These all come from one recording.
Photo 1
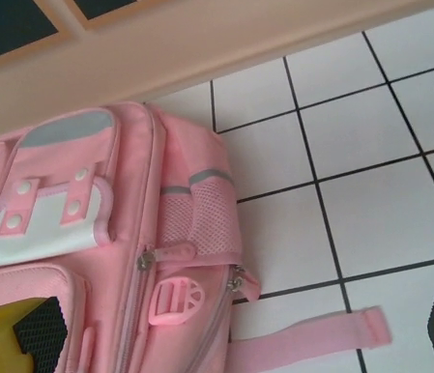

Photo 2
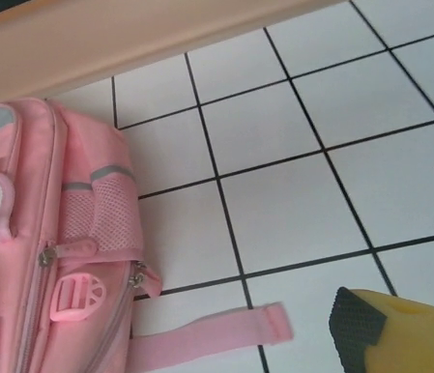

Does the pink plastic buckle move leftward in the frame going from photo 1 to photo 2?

yes

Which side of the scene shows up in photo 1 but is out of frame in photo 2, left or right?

left

